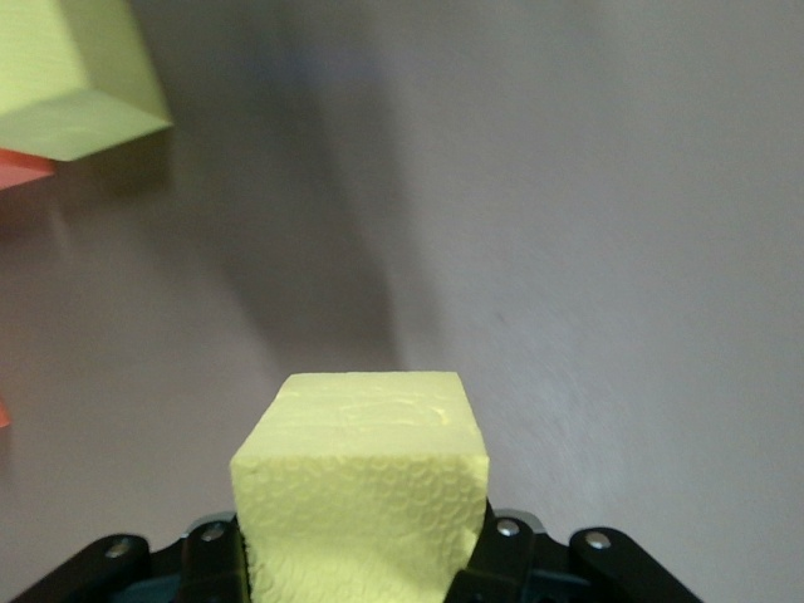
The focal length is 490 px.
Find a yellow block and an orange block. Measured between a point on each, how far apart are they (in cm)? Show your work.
Yellow block: pixel (361, 471), depth ≈ 10.7 cm
Orange block: pixel (20, 168), depth ≈ 23.3 cm
Offset in the image plane ≈ 20.4 cm
Depth offset = 23.3 - 10.7 = 12.6 cm
Total distance = √(offset in the image plane² + depth offset²) = √(20.4² + 12.6²) = 24.0 cm
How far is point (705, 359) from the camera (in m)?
0.249
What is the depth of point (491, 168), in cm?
23.9
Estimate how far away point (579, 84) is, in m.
0.232
